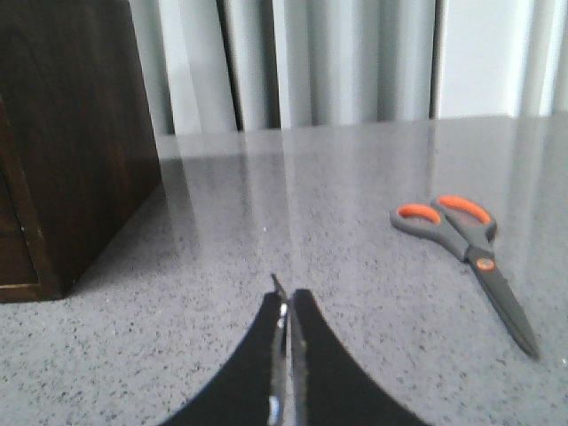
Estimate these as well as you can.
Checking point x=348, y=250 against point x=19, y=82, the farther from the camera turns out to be point x=348, y=250.
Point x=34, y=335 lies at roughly 0.271 m from the camera.
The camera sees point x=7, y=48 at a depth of 0.258 m.
